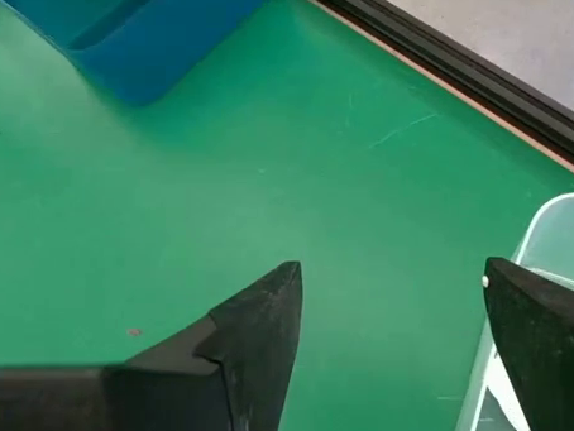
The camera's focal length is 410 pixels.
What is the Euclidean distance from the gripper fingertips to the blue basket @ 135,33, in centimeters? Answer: 26.8 cm
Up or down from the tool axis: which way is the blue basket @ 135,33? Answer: up
